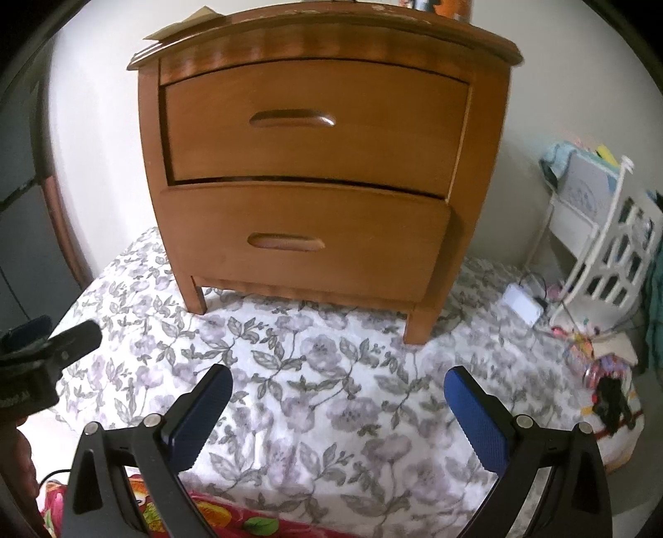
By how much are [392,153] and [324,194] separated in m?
0.091

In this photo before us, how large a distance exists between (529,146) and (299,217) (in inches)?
26.37

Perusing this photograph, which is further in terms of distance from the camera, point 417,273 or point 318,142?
point 417,273

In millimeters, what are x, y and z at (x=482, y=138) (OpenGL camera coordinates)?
(164, 173, -212)

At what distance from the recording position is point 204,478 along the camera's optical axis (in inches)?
9.42

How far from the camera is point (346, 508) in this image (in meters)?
0.233

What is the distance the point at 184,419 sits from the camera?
69mm

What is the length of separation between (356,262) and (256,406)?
250 millimetres

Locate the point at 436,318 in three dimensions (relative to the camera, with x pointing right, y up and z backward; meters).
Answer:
(0.164, -0.044, -0.393)

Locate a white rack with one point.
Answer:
(608,256)

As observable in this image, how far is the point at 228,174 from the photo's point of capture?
283mm

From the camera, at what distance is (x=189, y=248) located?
34.2cm

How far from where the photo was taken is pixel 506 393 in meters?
0.358

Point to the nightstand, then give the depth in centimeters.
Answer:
(314,166), 27.0 centimeters

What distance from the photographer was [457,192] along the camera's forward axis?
26.2cm

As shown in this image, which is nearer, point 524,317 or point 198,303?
point 198,303

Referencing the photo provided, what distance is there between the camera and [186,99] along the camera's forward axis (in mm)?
210

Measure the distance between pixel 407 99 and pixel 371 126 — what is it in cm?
5.2

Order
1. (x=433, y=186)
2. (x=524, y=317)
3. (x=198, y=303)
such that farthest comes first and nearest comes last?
(x=524, y=317) > (x=198, y=303) > (x=433, y=186)

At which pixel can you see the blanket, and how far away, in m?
[331,393], 0.363 m
